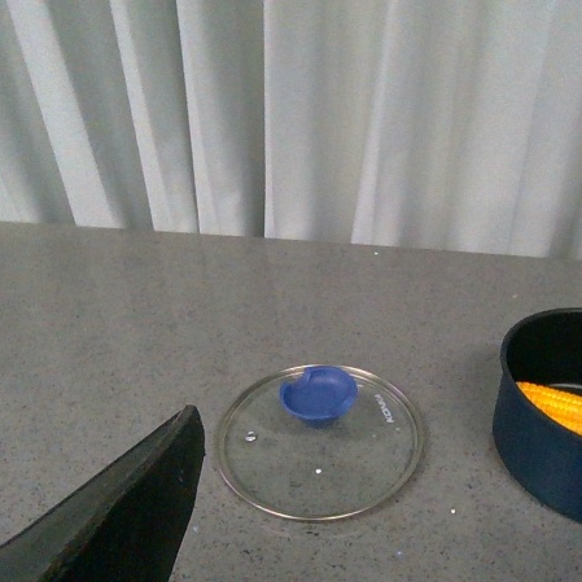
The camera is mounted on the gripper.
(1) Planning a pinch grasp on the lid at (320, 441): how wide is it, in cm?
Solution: ~11.8 centimetres.
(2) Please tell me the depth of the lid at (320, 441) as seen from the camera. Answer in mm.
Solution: ~423 millimetres.
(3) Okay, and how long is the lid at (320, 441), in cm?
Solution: ~16.7 centimetres.
